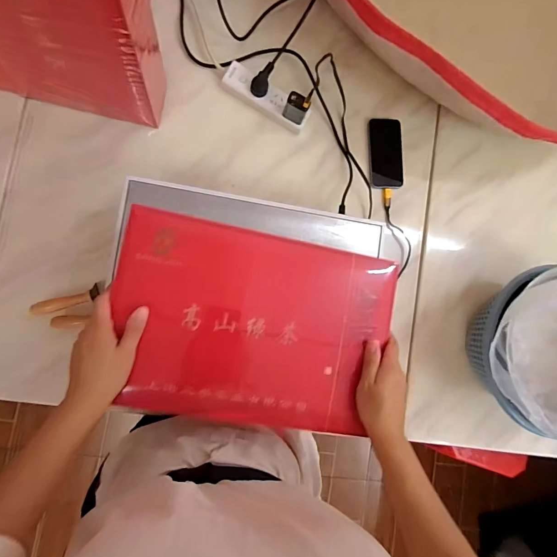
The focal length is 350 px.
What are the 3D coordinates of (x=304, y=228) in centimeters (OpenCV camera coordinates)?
(4.3, -8.2, 57.3)

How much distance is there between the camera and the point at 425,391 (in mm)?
726

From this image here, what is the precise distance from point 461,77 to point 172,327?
575 millimetres

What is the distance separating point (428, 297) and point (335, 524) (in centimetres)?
53.3

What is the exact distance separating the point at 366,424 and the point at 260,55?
677 mm

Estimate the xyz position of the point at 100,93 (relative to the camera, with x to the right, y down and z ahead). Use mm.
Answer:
(-325, -338, 647)

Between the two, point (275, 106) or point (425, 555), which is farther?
point (275, 106)

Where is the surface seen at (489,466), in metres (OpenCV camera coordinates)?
(0.618, 0.550, 1.023)

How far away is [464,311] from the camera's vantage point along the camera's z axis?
2.415 ft

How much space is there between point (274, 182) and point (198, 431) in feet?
1.564

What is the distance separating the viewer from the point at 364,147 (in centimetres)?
73.9

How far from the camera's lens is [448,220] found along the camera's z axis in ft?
2.509

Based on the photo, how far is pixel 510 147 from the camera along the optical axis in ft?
2.555

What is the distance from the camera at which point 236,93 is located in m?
0.680

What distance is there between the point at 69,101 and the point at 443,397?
924 millimetres

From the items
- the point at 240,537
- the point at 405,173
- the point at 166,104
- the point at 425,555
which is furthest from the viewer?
the point at 405,173

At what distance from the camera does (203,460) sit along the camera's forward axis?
43.5 cm

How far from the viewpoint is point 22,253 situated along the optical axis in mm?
625

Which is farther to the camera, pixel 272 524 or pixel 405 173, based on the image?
pixel 405 173

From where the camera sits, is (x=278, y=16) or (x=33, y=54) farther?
(x=278, y=16)

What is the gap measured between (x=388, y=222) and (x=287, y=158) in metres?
0.243

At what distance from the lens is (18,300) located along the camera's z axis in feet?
2.040

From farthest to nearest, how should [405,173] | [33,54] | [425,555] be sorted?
[405,173] > [33,54] > [425,555]
